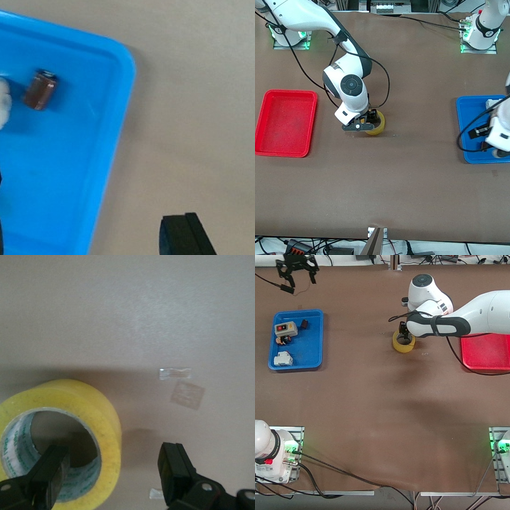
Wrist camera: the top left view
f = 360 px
1. What's the actual width across the small brown cylinder seen at (42,89)?
28 mm
2. If I'm looking through this camera, how far away is the small brown cylinder seen at (42,89)?
415 mm
3. How long is the small brown cylinder seen at (42,89)?
47 mm
